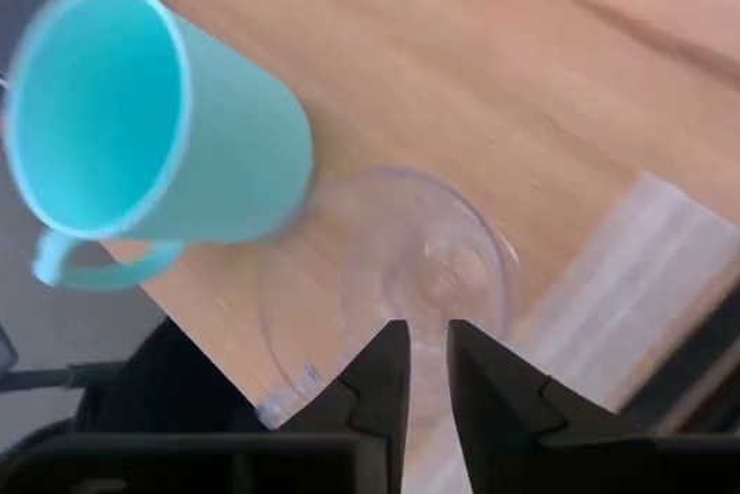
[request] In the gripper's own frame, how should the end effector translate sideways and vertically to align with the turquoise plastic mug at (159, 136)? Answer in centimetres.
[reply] left: 11.9 centimetres, up: 3.4 centimetres
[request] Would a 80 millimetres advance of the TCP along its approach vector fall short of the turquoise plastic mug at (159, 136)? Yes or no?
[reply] yes
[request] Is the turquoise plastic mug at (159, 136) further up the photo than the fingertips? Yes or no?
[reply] yes
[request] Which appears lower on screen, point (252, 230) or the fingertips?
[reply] the fingertips
